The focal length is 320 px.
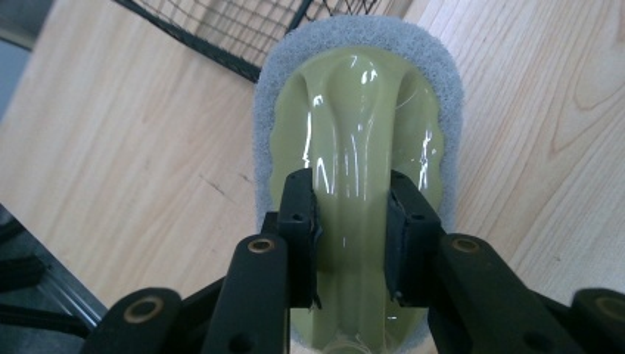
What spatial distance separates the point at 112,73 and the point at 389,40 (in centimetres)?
30.6

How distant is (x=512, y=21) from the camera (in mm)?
198

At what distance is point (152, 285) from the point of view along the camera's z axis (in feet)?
0.884

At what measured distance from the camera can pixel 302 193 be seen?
8.6cm

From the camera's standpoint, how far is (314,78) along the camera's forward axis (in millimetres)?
88

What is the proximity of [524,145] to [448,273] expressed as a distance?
0.538ft

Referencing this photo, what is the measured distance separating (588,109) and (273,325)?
21.9 centimetres

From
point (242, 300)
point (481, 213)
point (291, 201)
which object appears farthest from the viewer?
point (481, 213)

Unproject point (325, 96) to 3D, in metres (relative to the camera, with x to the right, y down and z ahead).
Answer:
(0.004, -0.021, 0.086)

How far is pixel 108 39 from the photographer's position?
0.311 meters

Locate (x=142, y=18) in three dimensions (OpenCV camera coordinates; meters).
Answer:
(-0.159, -0.149, 0.299)

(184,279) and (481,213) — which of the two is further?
(184,279)

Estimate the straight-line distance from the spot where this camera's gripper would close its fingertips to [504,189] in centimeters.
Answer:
13.3

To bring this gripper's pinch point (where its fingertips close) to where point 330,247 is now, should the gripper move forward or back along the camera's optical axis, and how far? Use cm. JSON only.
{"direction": "back", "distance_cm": 2.5}

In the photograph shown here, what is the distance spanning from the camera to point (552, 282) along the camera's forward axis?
0.591ft

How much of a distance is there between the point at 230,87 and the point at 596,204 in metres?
0.256

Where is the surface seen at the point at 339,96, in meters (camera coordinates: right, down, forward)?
(0.008, -0.022, 0.087)

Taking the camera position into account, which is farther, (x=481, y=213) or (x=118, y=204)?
(x=118, y=204)

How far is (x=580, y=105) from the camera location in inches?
7.20

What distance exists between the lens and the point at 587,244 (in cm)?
17.6

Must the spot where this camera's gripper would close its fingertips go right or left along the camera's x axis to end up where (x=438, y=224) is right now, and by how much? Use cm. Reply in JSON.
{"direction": "right", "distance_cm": 1.9}

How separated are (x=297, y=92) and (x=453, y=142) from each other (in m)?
0.055

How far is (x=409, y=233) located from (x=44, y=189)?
389 mm

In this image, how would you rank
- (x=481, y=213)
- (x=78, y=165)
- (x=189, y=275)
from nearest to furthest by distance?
(x=481, y=213), (x=189, y=275), (x=78, y=165)

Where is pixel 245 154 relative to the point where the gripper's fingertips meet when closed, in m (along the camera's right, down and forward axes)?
(-0.062, -0.024, 0.139)

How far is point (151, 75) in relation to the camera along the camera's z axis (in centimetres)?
28.9
